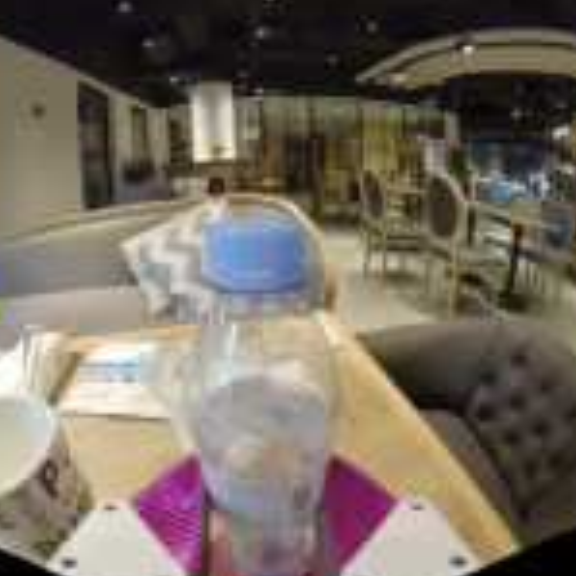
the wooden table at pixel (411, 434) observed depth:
12 in
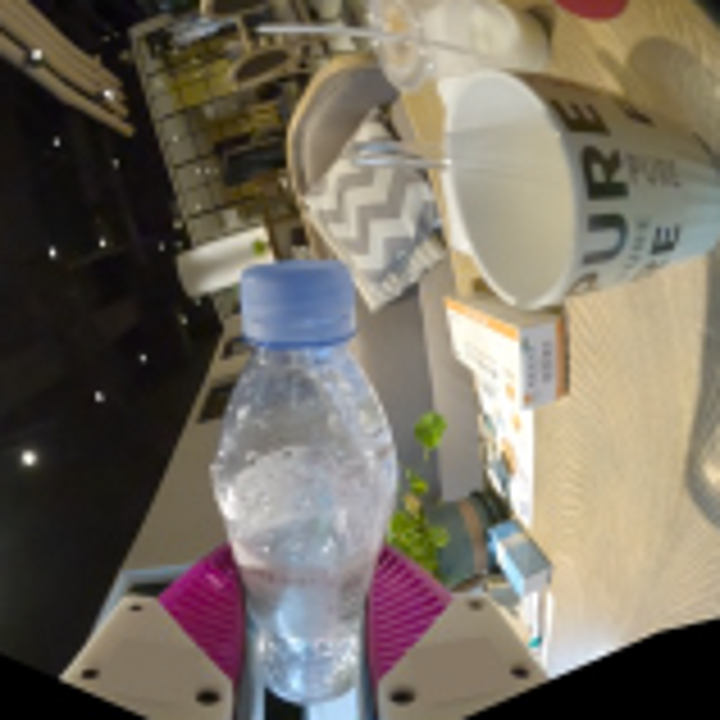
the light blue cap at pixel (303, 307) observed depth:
3 in
